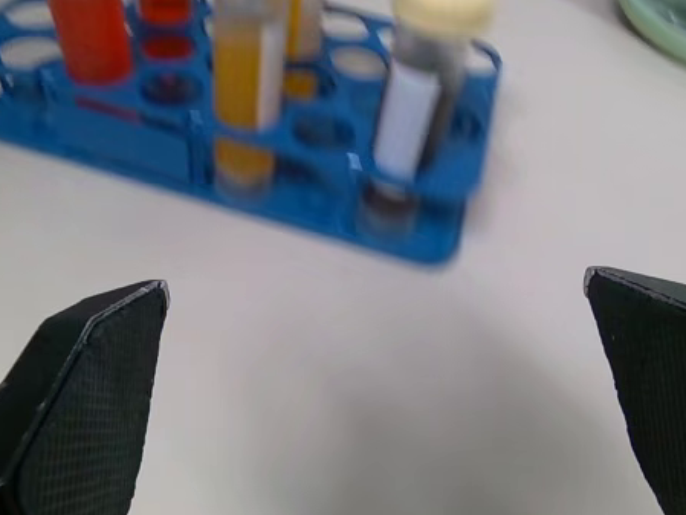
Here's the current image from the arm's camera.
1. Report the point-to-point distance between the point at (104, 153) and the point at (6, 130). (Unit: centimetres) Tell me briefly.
About 5.7 cm apart.
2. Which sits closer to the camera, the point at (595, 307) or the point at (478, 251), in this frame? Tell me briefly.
The point at (595, 307), it seems.
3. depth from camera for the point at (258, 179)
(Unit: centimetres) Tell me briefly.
Looks like 26.3 cm.
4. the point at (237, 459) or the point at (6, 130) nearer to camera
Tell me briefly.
the point at (237, 459)
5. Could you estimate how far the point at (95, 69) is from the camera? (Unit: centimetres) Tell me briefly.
About 24.3 cm.
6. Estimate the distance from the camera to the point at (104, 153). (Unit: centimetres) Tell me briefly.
Estimated at 26.5 cm.
